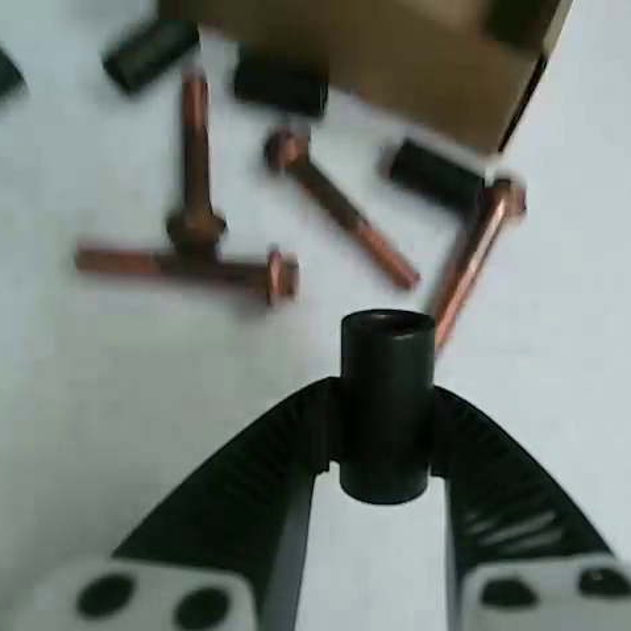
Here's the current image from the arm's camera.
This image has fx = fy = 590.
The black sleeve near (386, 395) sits 12.4 centimetres from the camera.
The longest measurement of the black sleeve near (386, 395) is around 4.3 centimetres.
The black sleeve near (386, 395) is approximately 1.8 centimetres in width.
